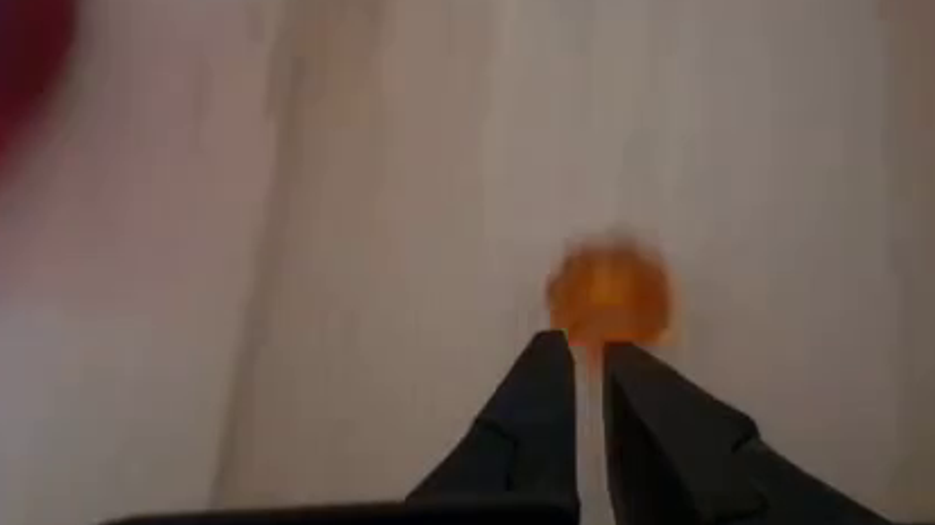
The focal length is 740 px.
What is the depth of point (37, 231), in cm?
16.1
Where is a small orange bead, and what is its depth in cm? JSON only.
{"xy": [605, 293], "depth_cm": 13.7}
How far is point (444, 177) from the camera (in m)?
0.151
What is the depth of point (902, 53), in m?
0.145
